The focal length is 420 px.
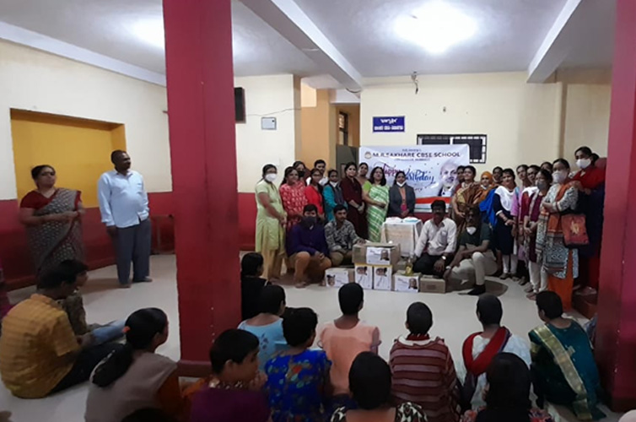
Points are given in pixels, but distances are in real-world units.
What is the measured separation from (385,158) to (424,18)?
8.65ft

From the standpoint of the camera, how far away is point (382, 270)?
4.55 meters

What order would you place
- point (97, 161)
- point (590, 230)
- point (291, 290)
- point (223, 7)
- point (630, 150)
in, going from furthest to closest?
point (97, 161) > point (291, 290) > point (590, 230) > point (223, 7) > point (630, 150)

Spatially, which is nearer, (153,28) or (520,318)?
(520,318)

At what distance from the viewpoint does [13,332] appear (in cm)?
227

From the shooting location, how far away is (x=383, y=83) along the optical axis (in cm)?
714

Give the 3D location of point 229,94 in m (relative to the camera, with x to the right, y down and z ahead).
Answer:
(-0.56, -0.73, 2.61)

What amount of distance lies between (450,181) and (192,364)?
16.5 feet

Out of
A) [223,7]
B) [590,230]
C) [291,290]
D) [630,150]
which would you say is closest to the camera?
[630,150]

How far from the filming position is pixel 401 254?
546 cm

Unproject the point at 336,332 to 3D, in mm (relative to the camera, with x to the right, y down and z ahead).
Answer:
(89, 596, 2039)

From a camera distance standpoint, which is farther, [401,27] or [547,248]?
[401,27]

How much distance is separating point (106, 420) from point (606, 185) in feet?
8.71

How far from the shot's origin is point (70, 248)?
13.7 ft

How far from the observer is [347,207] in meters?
5.71

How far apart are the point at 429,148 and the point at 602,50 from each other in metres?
2.50

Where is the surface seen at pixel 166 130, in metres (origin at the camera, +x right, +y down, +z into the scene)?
(-2.56, -1.36, 7.06)

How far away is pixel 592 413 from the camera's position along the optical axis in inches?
83.1

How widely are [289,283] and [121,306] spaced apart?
1.80 meters

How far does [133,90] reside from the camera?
636cm

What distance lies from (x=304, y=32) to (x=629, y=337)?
3.71m

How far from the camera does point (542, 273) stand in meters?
3.91
